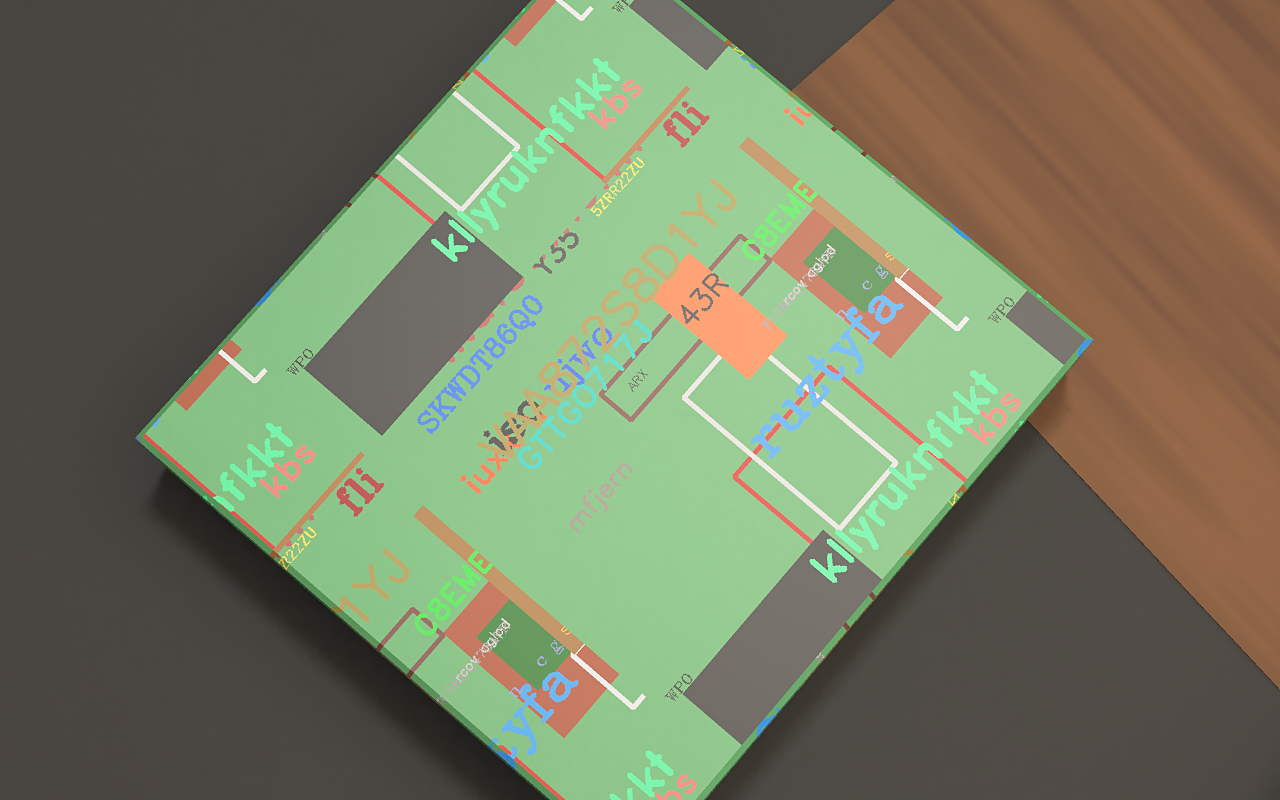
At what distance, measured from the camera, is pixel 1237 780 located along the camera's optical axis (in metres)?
0.380

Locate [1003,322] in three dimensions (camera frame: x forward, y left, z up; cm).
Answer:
(36.7, -4.8, 1.0)

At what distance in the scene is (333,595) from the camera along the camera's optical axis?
0.360 meters

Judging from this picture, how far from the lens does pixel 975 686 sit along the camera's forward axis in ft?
1.255

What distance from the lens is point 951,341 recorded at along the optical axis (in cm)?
36.6

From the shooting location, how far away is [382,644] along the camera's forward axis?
1.178 ft

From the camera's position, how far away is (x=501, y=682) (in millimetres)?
358

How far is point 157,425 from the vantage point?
14.34 inches

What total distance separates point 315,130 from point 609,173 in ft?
0.166

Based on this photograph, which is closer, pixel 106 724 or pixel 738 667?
pixel 738 667

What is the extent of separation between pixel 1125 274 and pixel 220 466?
0.424 ft

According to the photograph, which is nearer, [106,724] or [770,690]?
[770,690]

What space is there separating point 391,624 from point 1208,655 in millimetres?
113

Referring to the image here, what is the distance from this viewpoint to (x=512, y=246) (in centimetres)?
36.9

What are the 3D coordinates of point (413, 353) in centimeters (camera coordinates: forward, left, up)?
(36.6, 3.0, 0.6)

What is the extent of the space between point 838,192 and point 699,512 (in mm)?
47

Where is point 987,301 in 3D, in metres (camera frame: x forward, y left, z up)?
(0.367, -0.046, 0.013)

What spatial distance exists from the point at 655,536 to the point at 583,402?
2.0cm

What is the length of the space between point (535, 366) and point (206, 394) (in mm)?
43

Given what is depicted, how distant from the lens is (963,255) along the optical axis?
1.209ft
